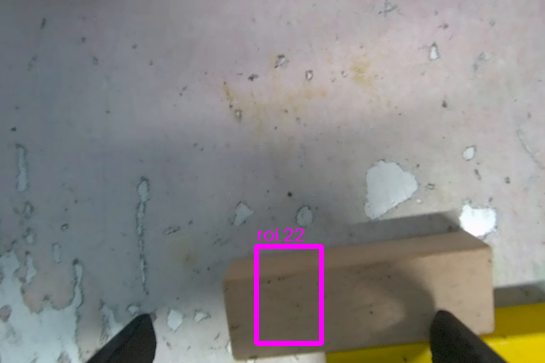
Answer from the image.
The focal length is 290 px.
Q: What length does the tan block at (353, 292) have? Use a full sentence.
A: The object referred to as the tan block at (353, 292) is roughly 8.9 cm long.
